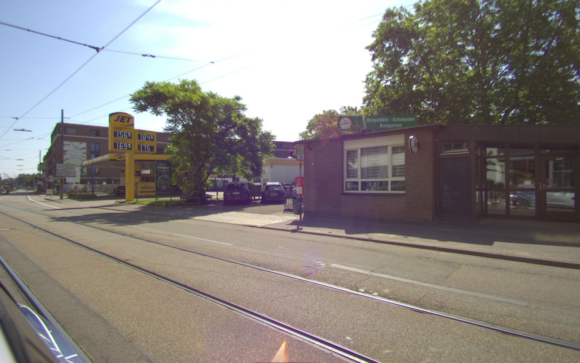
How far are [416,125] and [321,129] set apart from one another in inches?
2405

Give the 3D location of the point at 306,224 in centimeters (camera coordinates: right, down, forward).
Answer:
(81, 166, 1184)

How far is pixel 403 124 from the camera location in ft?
41.6

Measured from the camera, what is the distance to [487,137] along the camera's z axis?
32.3ft

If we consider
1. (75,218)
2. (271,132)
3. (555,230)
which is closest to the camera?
(555,230)

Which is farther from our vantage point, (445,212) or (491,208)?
(491,208)

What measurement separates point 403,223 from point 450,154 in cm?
285

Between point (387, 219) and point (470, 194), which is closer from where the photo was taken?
point (470, 194)

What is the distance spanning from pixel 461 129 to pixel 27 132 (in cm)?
4504

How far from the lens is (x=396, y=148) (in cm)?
1207

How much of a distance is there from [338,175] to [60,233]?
10.5 meters

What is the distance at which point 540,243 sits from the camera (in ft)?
24.2

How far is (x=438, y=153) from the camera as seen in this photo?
10.9 meters

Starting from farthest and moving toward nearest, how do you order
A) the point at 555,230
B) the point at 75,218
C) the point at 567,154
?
the point at 75,218
the point at 567,154
the point at 555,230

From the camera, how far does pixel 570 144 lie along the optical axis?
9381 millimetres

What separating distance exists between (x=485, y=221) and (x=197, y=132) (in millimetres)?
15168

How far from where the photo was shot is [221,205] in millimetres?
22591

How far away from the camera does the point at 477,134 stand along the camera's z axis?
1004 centimetres

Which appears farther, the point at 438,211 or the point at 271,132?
the point at 271,132

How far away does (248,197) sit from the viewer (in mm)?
20938

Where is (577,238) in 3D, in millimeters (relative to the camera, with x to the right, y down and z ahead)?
(7306, 1413, 7546)

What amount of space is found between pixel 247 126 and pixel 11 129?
31.9 meters

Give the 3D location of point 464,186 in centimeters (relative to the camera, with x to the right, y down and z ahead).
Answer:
(614, 21, 1032)
